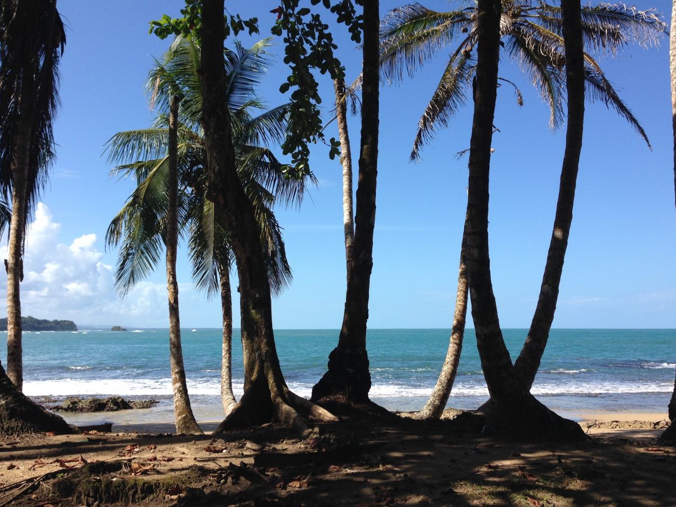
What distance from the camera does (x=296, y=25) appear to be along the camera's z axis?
6957 millimetres

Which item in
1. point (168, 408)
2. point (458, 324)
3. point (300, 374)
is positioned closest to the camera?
point (458, 324)

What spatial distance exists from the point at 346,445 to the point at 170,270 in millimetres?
6830

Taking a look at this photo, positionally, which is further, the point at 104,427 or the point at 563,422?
the point at 104,427

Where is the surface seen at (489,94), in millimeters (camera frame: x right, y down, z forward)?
(1583, -1667, 5741)

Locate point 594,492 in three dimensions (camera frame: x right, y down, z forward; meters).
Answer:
(1.89, 1.76, 4.03)

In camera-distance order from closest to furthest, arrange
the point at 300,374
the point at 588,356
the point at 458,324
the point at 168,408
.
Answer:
the point at 458,324 < the point at 168,408 < the point at 300,374 < the point at 588,356

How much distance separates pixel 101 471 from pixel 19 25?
6.25 metres

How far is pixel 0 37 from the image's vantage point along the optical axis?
767 cm

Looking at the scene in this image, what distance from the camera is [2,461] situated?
196 inches

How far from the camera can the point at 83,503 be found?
399 cm

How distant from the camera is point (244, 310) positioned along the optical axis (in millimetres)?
6349

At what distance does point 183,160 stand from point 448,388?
25.1ft

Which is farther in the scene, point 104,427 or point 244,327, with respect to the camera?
point 104,427

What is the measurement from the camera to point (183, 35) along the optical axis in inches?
279

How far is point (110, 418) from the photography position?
17570mm

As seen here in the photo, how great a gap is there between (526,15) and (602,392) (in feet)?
61.8

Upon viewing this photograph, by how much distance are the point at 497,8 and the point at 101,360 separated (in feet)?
165

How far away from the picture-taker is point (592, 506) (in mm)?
3848

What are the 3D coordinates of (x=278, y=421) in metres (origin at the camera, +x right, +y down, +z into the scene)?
(-0.65, 1.81, 5.92)

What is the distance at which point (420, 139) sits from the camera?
39.2 feet

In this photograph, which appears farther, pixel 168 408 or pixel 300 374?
pixel 300 374

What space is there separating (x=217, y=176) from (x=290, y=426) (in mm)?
2877
